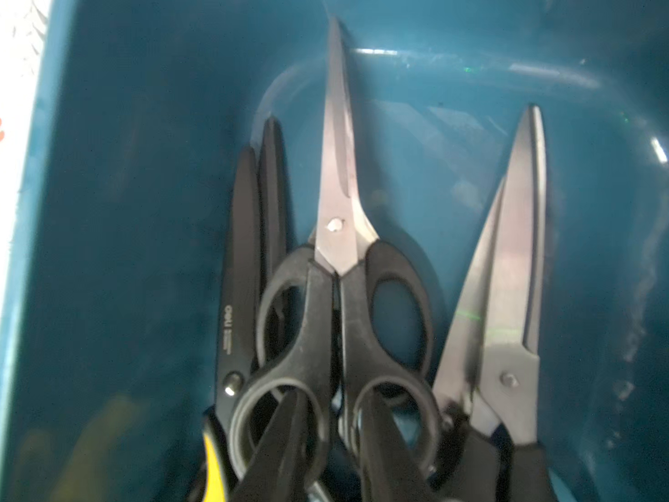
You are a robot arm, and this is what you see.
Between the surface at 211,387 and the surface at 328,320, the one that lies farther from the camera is the surface at 211,387.
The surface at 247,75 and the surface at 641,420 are 7.1 inches apart.
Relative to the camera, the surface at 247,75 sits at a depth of 4.4 inches.
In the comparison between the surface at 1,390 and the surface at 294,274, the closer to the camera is the surface at 1,390.
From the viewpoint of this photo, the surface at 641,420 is 4.3 inches away.
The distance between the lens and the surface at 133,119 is 3.2 inches.
